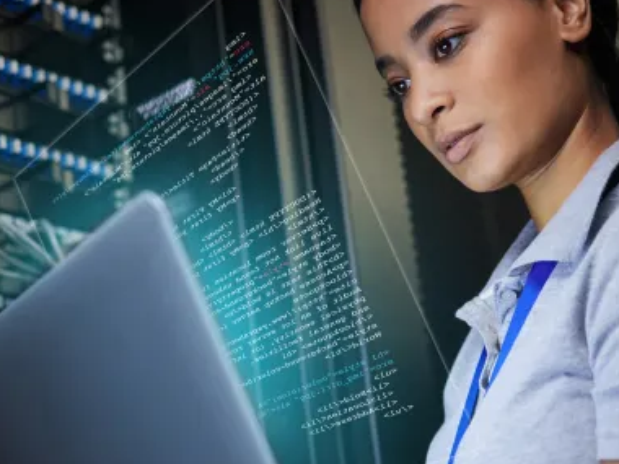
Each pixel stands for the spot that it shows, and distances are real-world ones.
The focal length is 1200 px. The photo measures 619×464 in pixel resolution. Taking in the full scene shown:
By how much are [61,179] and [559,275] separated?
29.4 inches

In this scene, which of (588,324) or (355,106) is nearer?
(588,324)

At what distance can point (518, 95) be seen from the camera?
116 centimetres

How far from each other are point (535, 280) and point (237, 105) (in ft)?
1.22

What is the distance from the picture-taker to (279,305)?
111 cm

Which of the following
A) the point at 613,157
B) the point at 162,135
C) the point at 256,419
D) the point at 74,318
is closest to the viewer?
the point at 256,419

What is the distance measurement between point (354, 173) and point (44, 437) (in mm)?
762

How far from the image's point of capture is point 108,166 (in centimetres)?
138

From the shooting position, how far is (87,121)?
1653 millimetres

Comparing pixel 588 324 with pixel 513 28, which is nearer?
pixel 588 324

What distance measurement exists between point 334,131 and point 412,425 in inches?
20.8

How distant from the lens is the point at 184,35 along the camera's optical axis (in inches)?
60.6

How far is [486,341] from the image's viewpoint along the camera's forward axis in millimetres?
1131

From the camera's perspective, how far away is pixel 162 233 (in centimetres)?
77

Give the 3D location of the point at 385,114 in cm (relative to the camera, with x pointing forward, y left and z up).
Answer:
(172, -11, 17)

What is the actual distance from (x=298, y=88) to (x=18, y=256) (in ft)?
1.53

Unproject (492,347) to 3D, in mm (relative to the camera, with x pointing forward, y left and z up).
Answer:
(1125, -173, -109)

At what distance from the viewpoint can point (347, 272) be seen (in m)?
1.15

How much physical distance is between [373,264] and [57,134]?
2.00 ft

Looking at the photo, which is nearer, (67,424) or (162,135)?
(67,424)

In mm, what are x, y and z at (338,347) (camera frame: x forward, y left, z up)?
(1110, -26, -107)

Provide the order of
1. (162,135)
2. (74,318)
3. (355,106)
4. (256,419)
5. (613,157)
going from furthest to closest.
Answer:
(355,106)
(162,135)
(613,157)
(74,318)
(256,419)

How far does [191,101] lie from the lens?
126 cm
